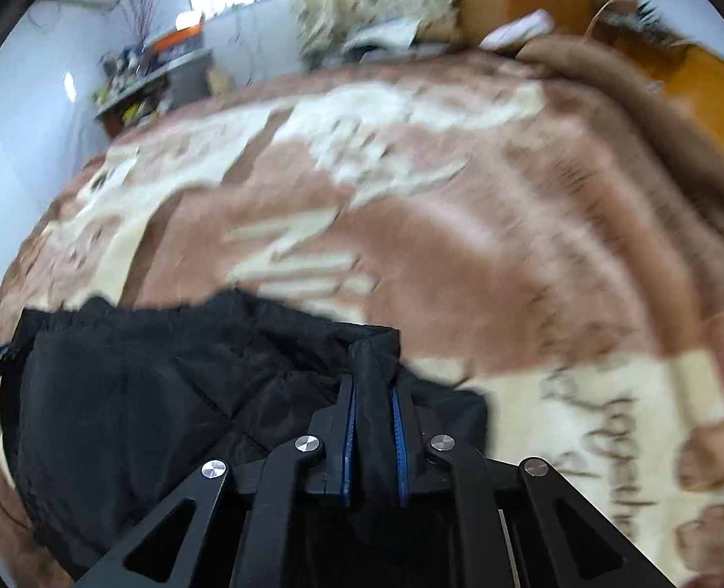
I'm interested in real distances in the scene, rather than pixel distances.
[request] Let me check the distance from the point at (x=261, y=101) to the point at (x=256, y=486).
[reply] around 0.921 meters
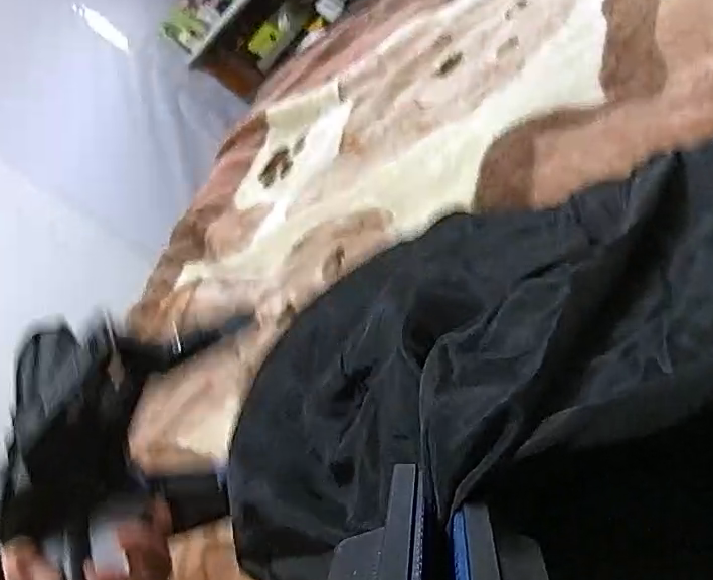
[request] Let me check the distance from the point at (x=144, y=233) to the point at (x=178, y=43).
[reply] around 0.707 meters
